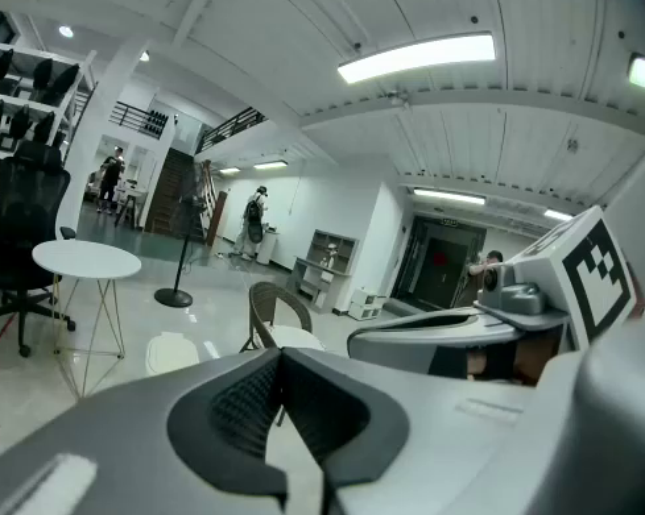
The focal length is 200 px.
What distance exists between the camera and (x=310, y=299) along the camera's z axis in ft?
12.460

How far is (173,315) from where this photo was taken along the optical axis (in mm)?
1458

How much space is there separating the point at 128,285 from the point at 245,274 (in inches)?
64.97

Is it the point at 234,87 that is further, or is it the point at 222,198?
the point at 222,198

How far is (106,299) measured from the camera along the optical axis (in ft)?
3.589

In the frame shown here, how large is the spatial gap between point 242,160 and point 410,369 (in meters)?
6.300

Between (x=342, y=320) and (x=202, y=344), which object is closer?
(x=202, y=344)

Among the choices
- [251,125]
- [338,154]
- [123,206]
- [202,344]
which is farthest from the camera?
[251,125]

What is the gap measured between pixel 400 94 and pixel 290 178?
133.69 inches

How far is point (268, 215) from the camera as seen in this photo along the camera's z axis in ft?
15.695

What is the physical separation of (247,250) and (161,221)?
1.933 meters

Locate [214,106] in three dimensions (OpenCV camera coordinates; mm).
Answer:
(-3888, -5903, 5814)

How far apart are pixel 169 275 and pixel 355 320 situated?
2.983m

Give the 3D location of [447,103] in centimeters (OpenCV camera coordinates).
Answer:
(127.8, -147.0, 156.1)

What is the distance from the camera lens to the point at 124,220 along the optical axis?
2859 millimetres

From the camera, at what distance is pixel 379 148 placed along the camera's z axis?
3244 mm

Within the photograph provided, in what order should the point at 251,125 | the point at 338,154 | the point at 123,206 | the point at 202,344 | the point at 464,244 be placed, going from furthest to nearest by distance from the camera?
the point at 464,244, the point at 251,125, the point at 338,154, the point at 123,206, the point at 202,344

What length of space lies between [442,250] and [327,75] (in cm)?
644.7

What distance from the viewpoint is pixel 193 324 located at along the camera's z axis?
147.7 centimetres

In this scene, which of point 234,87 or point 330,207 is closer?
point 234,87

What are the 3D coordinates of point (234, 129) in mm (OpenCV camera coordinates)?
(-2503, -3877, 4969)

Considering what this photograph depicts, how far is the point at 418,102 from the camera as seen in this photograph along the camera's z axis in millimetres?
1725

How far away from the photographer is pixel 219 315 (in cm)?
186.7
